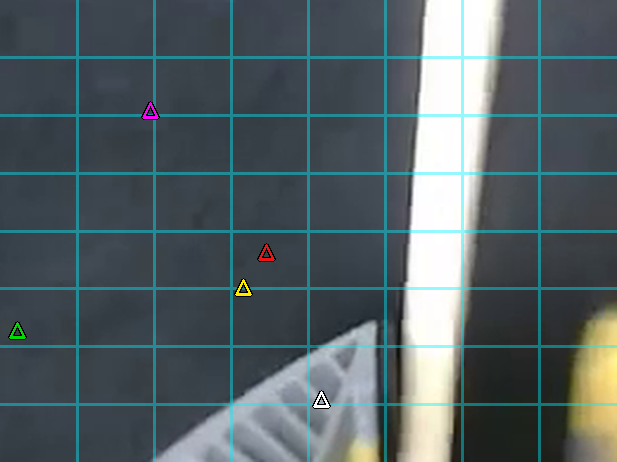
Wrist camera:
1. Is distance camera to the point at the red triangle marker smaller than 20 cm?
Yes.
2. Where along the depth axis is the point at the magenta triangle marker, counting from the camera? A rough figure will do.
~13 cm.
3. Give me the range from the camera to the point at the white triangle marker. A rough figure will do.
~12 cm.
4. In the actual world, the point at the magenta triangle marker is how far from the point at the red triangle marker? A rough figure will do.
~2 cm.
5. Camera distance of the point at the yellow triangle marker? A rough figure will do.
~14 cm.
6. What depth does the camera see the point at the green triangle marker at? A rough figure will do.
~14 cm.
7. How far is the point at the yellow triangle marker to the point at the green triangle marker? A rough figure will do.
~3 cm.
